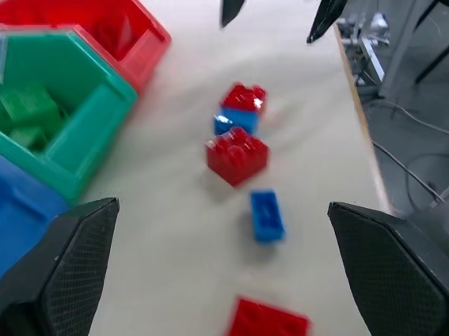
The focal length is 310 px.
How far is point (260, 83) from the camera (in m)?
0.30
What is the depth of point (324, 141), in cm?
23.5
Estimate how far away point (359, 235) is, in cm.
8.5
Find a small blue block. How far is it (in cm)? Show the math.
Position in the image: (229, 118)
Edges: (214, 120), (258, 120)
Size in pixels = 258 - 214 = 44 px
Physical size: about 3.3 cm
Depth = focal length * physical size / size in pixels = 310 * 3.3 / 44 = 23.2 cm
